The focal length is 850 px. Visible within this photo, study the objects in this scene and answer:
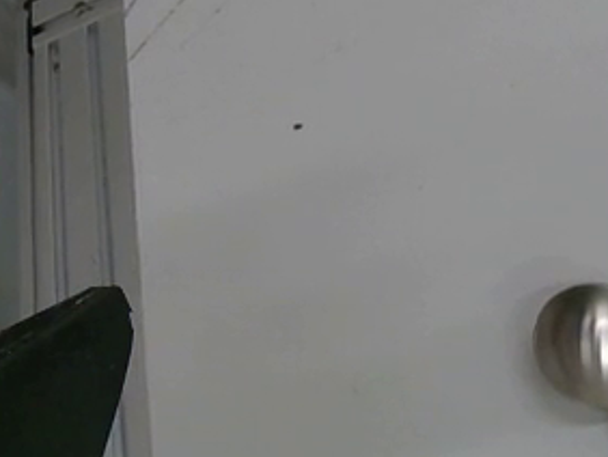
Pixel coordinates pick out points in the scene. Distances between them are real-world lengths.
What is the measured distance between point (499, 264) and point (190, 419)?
0.513 ft

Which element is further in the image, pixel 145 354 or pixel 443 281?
pixel 145 354

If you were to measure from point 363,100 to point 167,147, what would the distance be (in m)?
0.112

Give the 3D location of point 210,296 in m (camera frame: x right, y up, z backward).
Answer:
(-0.044, -0.032, -0.412)

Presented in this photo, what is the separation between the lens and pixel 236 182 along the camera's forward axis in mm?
431

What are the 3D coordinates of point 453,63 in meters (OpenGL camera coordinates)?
(0.072, 0.080, -0.401)

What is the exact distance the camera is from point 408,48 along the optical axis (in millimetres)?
415

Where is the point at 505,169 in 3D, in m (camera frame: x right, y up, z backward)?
(0.090, 0.026, -0.369)

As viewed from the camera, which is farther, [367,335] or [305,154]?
[305,154]

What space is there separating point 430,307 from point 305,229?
76 mm

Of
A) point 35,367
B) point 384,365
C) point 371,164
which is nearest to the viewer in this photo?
point 35,367

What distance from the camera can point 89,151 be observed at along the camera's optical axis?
50.9 cm

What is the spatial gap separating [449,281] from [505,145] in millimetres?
67

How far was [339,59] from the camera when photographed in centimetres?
43.1

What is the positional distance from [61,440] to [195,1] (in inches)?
15.60

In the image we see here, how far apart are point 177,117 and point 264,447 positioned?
18.6 cm

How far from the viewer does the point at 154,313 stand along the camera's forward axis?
42.3cm

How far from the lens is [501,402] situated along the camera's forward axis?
33.3 centimetres

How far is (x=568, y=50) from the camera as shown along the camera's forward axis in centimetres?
37.7

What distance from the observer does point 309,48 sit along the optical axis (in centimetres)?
44.2

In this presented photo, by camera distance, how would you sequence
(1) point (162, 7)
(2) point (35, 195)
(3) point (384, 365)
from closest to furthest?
1. (3) point (384, 365)
2. (1) point (162, 7)
3. (2) point (35, 195)

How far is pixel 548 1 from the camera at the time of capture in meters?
0.390
